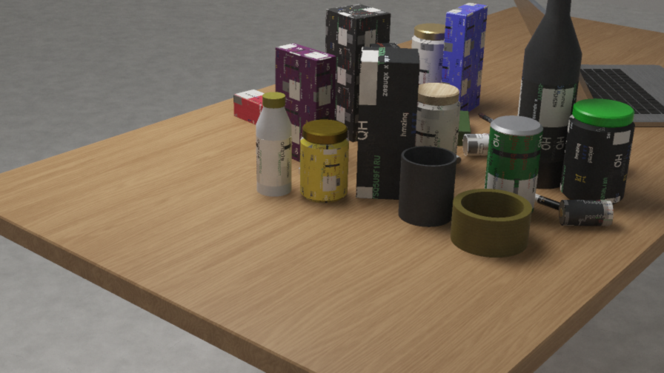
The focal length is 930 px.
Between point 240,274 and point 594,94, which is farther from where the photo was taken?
point 594,94

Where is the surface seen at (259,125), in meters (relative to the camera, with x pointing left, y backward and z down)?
(0.096, -1.225, -0.080)

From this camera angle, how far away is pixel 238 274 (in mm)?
1055

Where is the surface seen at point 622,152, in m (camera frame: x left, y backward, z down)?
(-0.379, -1.214, -0.044)

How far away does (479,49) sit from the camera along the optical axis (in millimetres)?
1569

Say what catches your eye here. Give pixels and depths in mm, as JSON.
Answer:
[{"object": "box", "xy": [305, 87], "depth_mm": 1312}, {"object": "mug", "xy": [427, 186], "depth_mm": 1154}, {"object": "bottle", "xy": [273, 147], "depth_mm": 1225}]

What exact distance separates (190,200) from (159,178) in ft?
0.289

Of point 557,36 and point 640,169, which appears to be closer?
point 557,36

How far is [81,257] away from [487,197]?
0.499 m

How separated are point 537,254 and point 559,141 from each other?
22.1cm

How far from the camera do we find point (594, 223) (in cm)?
117.5

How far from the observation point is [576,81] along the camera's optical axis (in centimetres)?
124.6

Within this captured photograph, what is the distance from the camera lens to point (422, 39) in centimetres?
160.4

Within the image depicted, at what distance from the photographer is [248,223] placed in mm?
1177

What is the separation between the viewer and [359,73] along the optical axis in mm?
1407

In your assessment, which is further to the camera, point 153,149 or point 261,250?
point 153,149

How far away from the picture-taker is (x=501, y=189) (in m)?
1.185

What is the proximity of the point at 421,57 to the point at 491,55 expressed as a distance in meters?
0.368
